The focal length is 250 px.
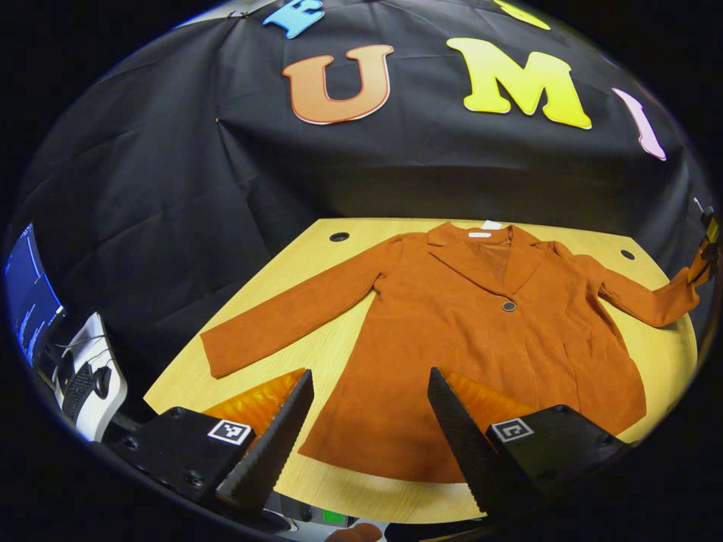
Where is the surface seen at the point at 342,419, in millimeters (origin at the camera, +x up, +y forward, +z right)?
(-182, 214, -23)

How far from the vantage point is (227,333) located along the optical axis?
0.356 meters

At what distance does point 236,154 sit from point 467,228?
76.7cm

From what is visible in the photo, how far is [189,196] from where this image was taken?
1.994 feet

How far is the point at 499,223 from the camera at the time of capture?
574 mm

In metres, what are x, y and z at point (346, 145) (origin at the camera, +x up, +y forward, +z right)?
(0.376, 0.557, -0.043)

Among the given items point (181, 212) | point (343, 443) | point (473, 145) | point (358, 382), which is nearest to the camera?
point (343, 443)

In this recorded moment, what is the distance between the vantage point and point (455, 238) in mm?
519

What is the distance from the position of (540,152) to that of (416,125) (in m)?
0.309

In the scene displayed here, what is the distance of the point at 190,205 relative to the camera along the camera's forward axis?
621 mm

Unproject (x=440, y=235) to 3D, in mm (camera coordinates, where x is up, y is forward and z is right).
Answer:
(97, 541, 185)

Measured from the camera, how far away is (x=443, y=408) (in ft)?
0.336

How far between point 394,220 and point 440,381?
0.618 meters

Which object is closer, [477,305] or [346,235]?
[477,305]

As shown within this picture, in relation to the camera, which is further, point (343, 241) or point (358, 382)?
point (343, 241)

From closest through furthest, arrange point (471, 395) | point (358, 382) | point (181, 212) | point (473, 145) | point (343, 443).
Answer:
point (471, 395) → point (343, 443) → point (358, 382) → point (473, 145) → point (181, 212)

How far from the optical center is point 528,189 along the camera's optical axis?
474 mm

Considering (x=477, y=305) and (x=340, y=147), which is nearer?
(x=477, y=305)

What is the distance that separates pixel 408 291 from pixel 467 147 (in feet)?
1.376

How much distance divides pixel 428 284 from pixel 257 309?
0.308 metres

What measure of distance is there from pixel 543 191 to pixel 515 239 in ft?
0.615

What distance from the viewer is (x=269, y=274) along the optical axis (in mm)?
519

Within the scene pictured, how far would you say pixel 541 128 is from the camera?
0.340 meters
